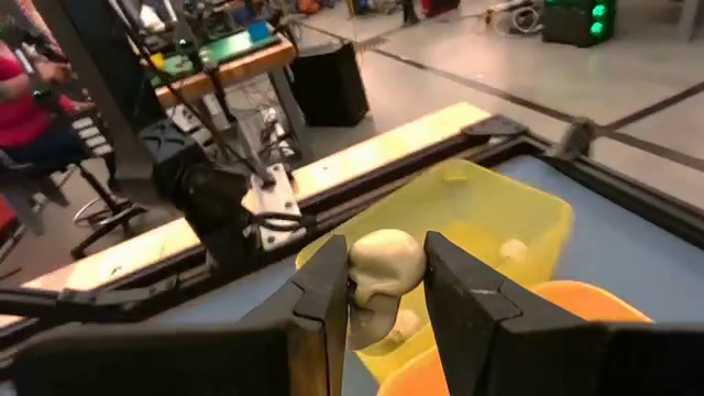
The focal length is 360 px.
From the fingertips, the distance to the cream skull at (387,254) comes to 0.015 m.
